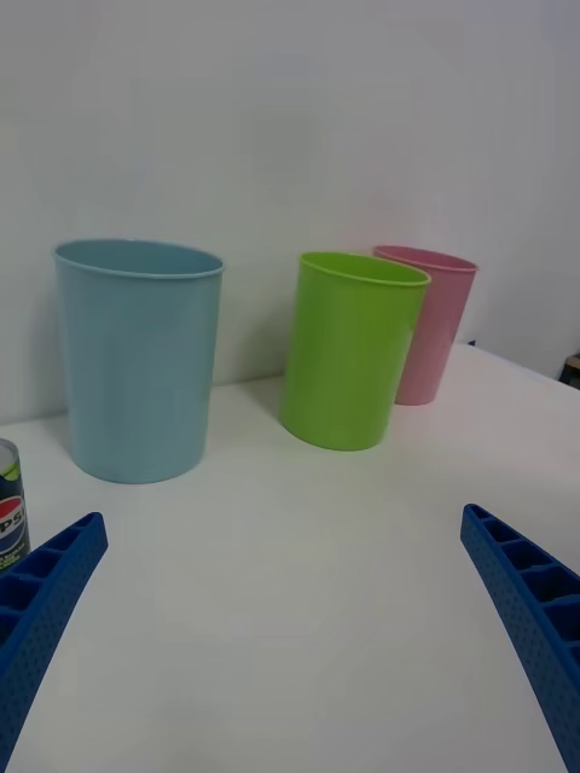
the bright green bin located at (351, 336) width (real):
141 millimeters.
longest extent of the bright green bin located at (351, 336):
261 millimeters.
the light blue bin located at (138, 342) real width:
142 millimeters.
